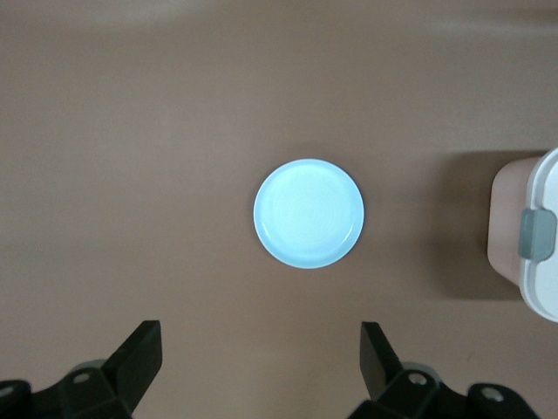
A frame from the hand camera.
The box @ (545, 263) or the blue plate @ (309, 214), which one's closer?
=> the box
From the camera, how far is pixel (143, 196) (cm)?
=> 60.1 cm
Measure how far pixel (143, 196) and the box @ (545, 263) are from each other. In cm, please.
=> 61.5 cm
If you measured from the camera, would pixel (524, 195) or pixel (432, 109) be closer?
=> pixel (524, 195)
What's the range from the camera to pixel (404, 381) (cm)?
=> 10.5 cm
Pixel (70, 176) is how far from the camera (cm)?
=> 60.4 cm
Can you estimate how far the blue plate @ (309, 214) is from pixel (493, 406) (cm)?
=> 49.6 cm
